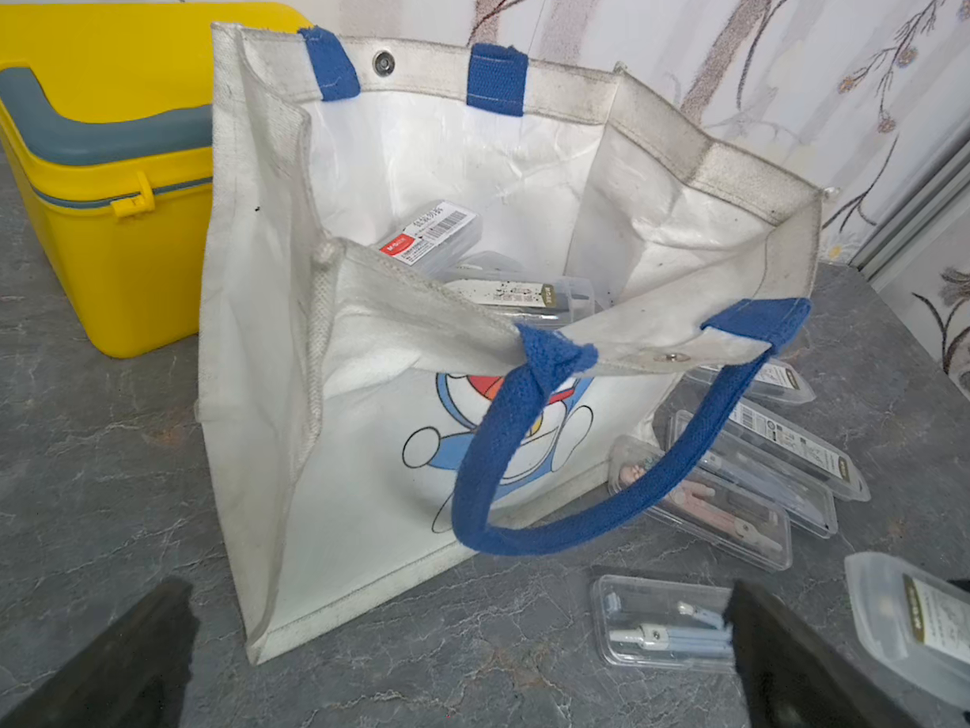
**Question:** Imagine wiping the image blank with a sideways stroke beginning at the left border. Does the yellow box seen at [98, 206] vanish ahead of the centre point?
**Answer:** yes

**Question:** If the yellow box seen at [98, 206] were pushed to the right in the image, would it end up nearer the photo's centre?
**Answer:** yes

